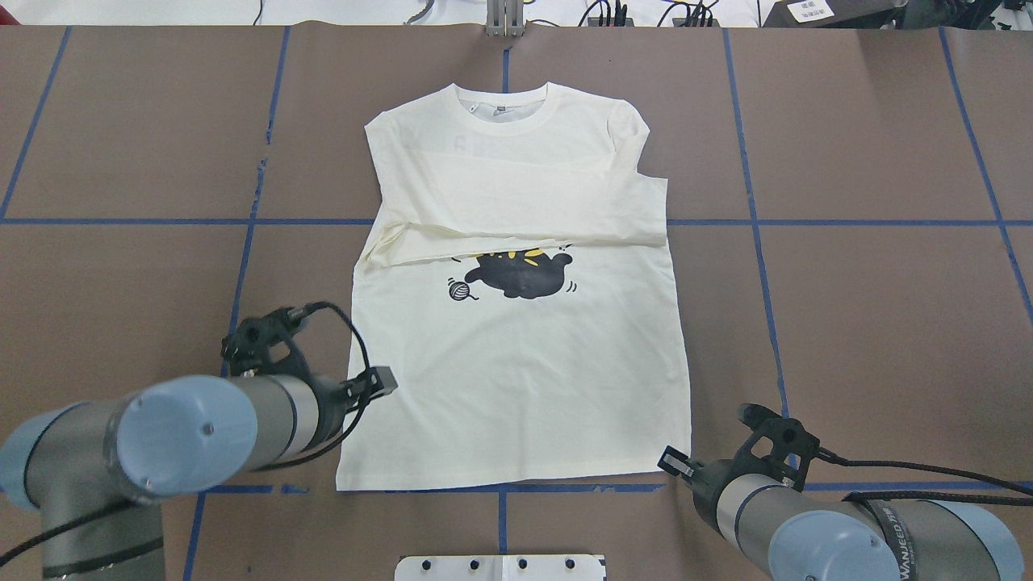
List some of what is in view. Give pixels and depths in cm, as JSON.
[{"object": "black power adapter box", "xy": [823, 14], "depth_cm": 111.8}, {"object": "aluminium frame post", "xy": [504, 18], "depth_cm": 99.0}]
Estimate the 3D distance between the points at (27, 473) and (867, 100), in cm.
121.8
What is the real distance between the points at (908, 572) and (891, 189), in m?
0.713
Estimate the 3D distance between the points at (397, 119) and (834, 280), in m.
0.752
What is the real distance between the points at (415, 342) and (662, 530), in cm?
42.4
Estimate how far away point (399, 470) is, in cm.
76.2
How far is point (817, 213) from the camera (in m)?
0.909
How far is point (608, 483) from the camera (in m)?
0.762
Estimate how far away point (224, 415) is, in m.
0.387
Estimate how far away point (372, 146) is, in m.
0.942
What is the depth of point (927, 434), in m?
0.790
